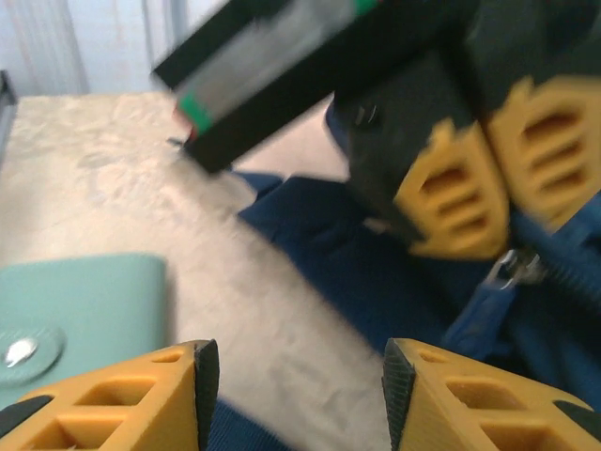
### How far is the green wallet at (76,301) from where the picture was taken? [inches] Digits only.
6.2

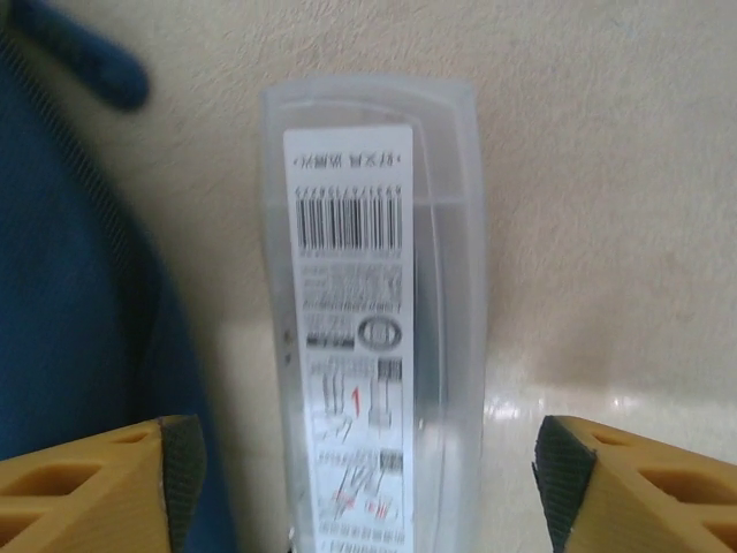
### How far is the spot at pixel (720,167) from where the picture was taken? [inches] Digits only.
3.4

